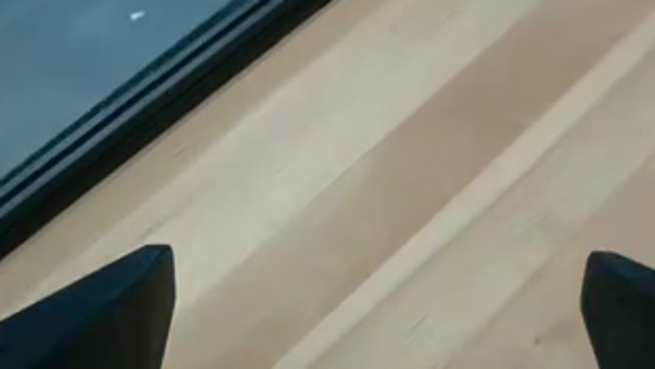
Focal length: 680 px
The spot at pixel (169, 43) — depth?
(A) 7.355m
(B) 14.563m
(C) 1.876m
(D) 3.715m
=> C
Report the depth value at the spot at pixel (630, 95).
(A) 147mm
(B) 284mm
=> B
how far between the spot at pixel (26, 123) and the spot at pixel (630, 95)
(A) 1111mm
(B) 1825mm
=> B
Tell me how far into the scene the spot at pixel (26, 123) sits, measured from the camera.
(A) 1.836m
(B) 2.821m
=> A
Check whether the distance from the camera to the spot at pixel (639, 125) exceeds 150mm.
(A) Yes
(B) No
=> A
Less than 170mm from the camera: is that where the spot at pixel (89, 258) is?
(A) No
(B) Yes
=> A
